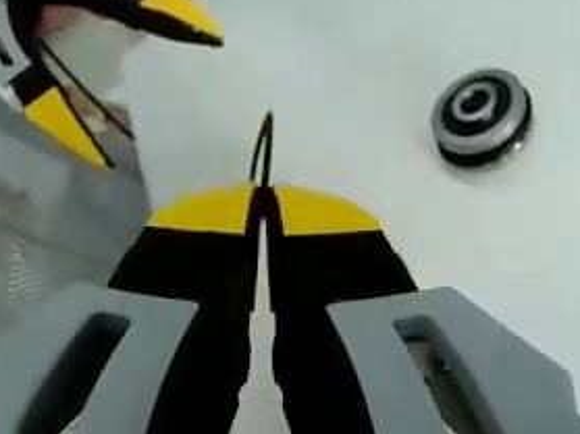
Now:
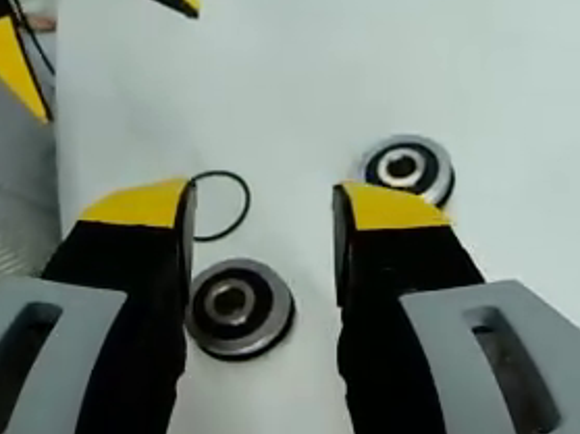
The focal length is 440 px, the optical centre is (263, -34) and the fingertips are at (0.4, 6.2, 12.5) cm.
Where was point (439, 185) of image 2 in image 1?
[513, 114]
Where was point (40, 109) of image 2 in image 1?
[101, 161]
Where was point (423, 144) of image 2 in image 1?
[493, 75]
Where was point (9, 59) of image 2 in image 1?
[65, 125]
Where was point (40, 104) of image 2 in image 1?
[101, 157]
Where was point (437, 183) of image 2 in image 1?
[511, 112]
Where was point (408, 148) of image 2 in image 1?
[479, 82]
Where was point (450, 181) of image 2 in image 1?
[526, 107]
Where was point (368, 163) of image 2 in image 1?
[443, 106]
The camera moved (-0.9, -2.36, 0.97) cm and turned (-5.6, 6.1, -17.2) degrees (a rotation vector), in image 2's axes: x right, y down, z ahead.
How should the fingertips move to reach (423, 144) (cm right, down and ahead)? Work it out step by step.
Match in image 1: (493, 75)
Lens distortion: noticeable, but triangulation still works here
Without the rotation = (493, 75) rotated by (5.6, -6.1, 17.2) degrees = (399, 79)
Disparity in y = 79 - 144 = -65 px
Pixels from centre = 79 - (-34) = 113 px
Depth = (focal length · move down - pixels from centre · move ahead) / disparity = (440 · (-2.36) - 113 · 0.97) / (-65) = (-1038.4 - 109.61) / (-65) = -1148.01 / (-65) = 17.7 cm
Right of the camera ≈ 7.2 cm
Down from the camera ≈ 8.0 cm
From the fingertips = (right, down, depth) - fingertips = (7.2, 8.0, 17.7) - (0.4, 6.2, 12.5) = (6.8, 1.8, 5.2) cm
Between the fingers? no
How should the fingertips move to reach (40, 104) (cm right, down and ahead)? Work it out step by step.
Match in image 1: (101, 157)
Lens distortion: too large to triangulate
Depth by eye ≈ 15.1 cm
Right of the camera ≈ -8.7 cm
Down from the camera ≈ 5.4 cm
From the fingertips = (right, down, depth) - fingertips = (-8.7, 5.4, 15.1) - (0.4, 6.2, 12.5) = (-9.1, -0.8, 2.6) cm
Between the fingers? no
